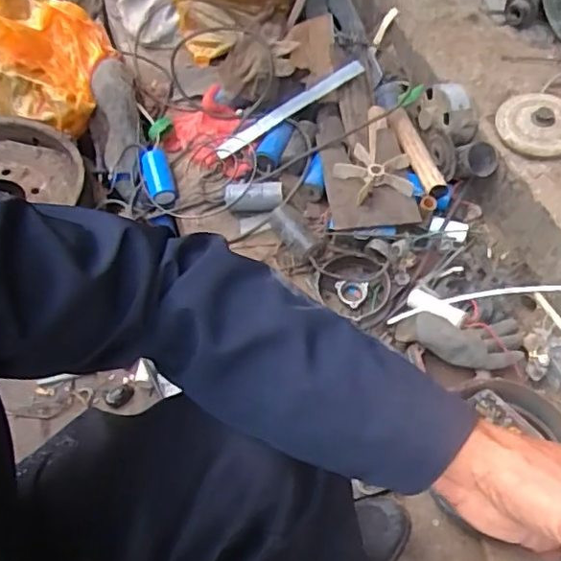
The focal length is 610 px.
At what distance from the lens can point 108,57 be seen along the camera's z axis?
1432 millimetres

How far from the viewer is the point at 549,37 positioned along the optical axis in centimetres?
123.3

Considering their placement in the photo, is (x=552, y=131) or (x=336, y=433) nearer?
(x=336, y=433)

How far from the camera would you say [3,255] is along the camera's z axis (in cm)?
33.0

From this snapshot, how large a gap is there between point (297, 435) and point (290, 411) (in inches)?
0.68

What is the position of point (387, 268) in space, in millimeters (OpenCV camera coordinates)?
(180, -21, 1026)

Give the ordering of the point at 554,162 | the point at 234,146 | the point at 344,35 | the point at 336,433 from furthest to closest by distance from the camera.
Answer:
the point at 344,35
the point at 234,146
the point at 554,162
the point at 336,433

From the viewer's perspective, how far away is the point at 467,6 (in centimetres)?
135.4

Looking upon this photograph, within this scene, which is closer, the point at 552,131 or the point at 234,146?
the point at 552,131

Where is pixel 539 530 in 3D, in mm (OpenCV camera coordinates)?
(144, 140, 340)

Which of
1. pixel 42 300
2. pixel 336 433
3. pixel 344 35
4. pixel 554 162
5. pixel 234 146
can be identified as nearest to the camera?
pixel 42 300

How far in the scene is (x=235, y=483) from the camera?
42.6 cm

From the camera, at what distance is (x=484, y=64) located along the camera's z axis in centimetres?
119.7

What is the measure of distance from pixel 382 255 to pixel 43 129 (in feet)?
2.73

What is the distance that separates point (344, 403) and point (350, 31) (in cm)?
119.2

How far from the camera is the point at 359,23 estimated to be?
1.39 metres

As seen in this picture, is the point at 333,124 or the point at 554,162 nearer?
the point at 554,162

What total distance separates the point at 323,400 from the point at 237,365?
58mm

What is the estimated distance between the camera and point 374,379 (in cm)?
38.7

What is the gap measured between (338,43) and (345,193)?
1.505ft

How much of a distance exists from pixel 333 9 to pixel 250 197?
58.8 cm

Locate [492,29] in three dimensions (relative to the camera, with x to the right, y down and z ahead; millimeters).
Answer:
(442, -523, 1280)

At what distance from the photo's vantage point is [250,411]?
395 mm
